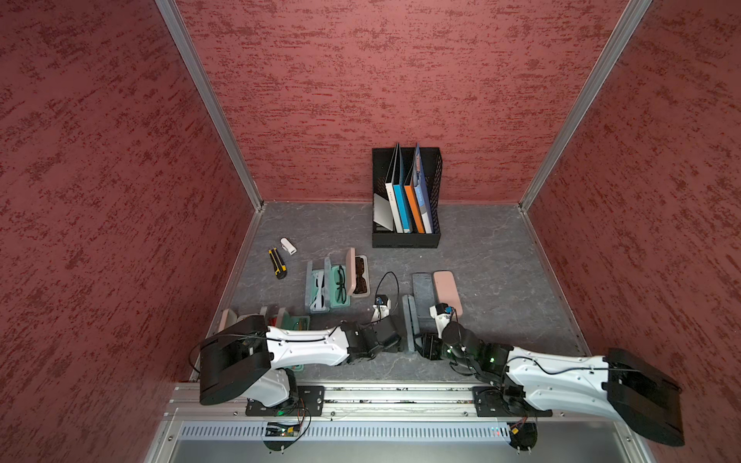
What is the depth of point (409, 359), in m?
0.826
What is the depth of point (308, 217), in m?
1.187
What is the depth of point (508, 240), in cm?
111.0
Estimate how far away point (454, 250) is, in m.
1.082
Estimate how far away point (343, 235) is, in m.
1.125
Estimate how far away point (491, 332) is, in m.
0.889
